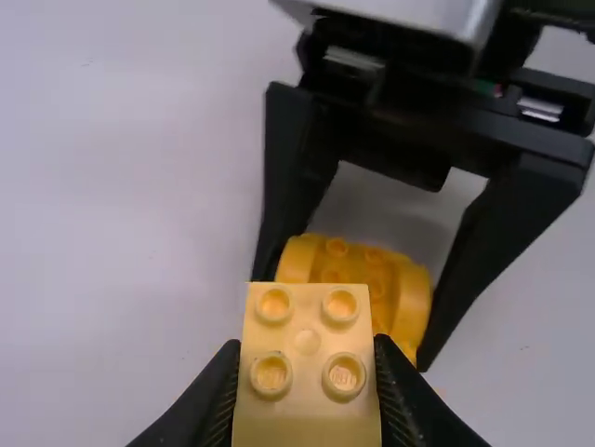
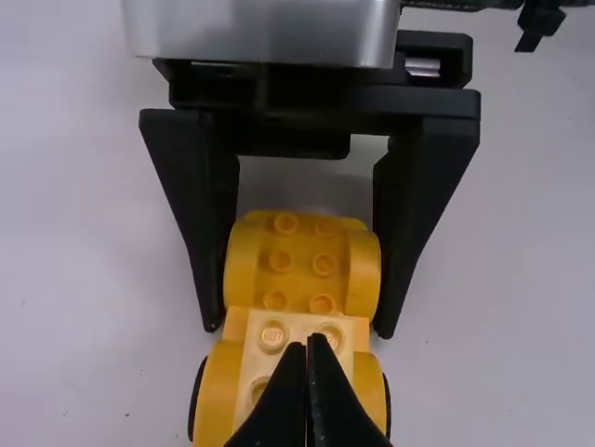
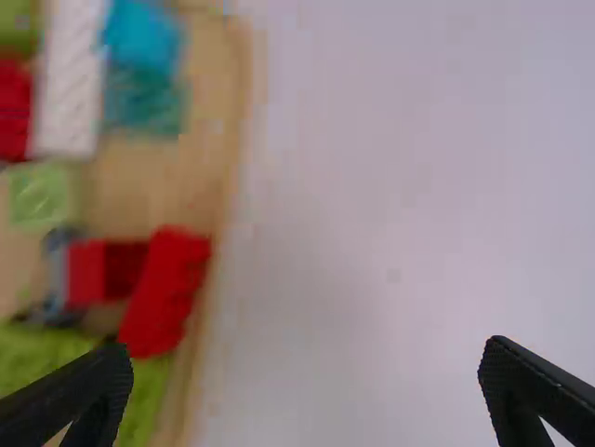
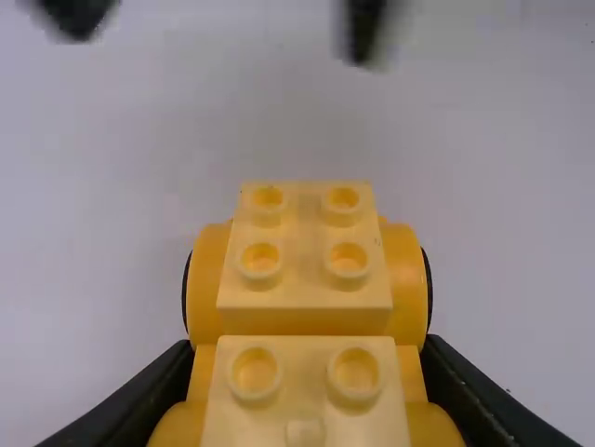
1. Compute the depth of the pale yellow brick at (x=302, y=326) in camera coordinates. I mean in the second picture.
10.5 cm.
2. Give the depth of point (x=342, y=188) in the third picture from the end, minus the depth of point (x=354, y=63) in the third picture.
-4.1 cm.
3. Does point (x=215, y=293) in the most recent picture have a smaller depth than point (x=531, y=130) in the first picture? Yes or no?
Yes.
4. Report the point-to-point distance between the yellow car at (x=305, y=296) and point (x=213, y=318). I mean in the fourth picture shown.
2.5 cm.
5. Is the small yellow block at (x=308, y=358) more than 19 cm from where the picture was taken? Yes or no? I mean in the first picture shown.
No.
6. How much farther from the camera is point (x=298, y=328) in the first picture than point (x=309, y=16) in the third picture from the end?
2.1 cm.
